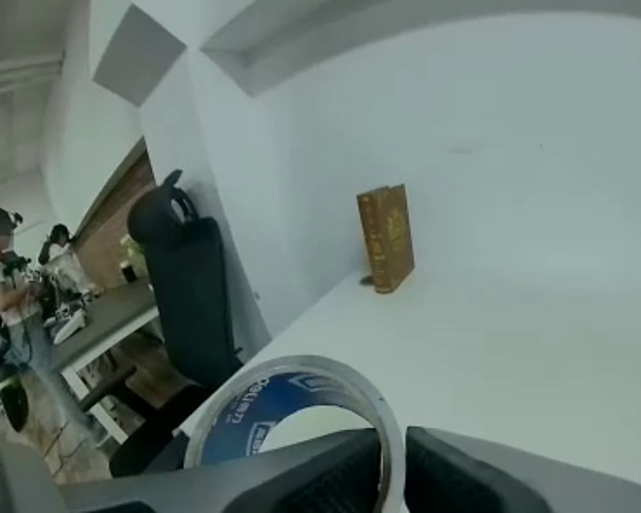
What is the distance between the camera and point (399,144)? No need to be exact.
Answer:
23 inches or so.
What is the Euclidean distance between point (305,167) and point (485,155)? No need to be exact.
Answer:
Somewhere around 19 inches.
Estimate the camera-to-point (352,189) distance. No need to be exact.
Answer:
28 inches.
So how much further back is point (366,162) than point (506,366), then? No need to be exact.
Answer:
Around 15 inches, I think.
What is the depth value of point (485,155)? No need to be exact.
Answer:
The depth is 19 inches.
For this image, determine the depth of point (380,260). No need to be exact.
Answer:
22 inches from the camera.
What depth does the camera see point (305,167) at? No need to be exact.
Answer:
Estimated at 30 inches.
